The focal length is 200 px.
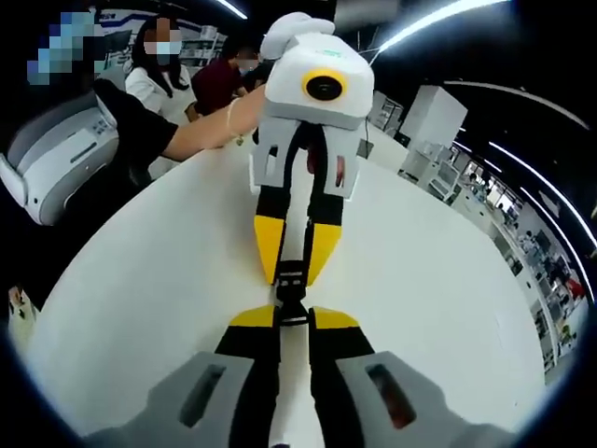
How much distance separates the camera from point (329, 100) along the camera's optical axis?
0.102 meters

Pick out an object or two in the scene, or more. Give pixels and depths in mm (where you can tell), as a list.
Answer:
- table (430, 280): 206 mm
- grey-white machine (50, 162)

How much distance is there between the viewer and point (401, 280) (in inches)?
7.51

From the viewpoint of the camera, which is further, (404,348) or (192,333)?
(404,348)

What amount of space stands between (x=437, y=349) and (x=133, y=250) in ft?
0.951

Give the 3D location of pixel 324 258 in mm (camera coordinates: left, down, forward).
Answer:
(-20, 27, 147)

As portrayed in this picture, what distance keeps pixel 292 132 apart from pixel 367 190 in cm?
26.4

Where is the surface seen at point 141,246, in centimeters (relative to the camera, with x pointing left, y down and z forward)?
(12.8, 2.0, 12.2)

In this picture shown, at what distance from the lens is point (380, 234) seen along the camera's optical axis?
0.813 ft

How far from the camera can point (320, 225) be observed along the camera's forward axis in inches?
5.77

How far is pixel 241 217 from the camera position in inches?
7.48

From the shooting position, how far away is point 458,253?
0.303m

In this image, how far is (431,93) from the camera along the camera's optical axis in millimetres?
3084

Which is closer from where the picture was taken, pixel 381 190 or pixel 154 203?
pixel 154 203

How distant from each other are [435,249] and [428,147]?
4356 mm

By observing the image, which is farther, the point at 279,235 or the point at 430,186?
the point at 430,186

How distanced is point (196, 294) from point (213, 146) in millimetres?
254

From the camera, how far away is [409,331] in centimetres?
13.9
